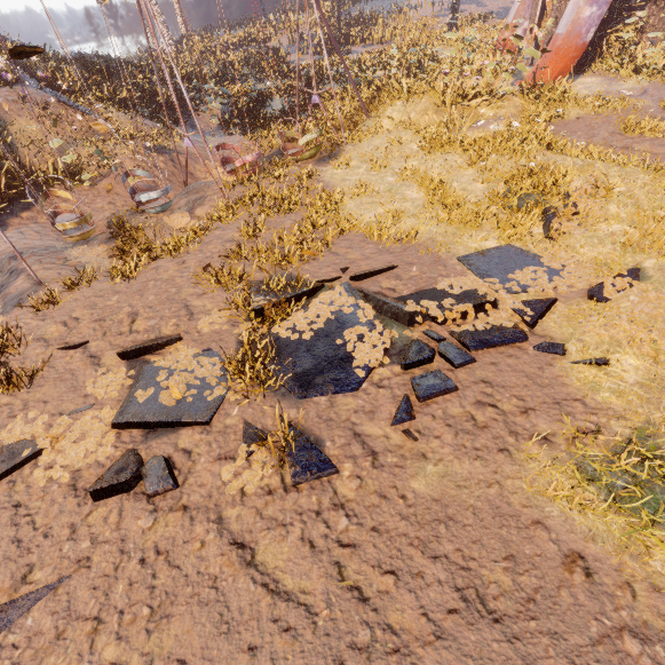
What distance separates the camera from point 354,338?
6613 millimetres

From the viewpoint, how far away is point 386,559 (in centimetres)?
416

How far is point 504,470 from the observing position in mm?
4807

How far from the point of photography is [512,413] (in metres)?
5.41

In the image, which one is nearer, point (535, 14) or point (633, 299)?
point (633, 299)

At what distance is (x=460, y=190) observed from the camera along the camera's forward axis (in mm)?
11088

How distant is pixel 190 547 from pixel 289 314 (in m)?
4.42

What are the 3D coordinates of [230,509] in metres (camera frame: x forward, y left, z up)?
(4.74, 1.33, -2.31)

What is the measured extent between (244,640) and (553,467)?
162 inches

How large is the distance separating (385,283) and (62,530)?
22.4 ft

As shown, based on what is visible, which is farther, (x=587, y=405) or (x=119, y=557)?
(x=587, y=405)

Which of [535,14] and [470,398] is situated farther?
[535,14]

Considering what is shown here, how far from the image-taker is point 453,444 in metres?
5.13

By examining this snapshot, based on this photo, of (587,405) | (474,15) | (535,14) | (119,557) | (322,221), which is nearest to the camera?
(119,557)

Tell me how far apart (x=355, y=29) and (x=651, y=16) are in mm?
24018

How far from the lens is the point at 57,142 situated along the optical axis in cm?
1222

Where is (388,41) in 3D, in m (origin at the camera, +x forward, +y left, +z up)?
(32.01, -4.88, 25.34)

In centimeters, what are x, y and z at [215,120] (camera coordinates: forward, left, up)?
(1584, 509, 923)

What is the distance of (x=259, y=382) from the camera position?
602 centimetres

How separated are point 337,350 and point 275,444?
1.96 meters

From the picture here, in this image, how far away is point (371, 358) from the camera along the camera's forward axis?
248 inches

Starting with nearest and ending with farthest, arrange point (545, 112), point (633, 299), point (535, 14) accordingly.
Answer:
point (633, 299), point (545, 112), point (535, 14)

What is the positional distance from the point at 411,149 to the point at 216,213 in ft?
24.7
